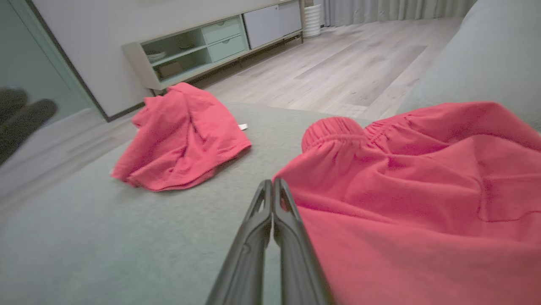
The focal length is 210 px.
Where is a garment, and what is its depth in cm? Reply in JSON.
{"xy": [190, 138], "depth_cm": 28.2}
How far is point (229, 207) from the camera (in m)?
0.196
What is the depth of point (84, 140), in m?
1.571
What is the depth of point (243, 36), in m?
2.030
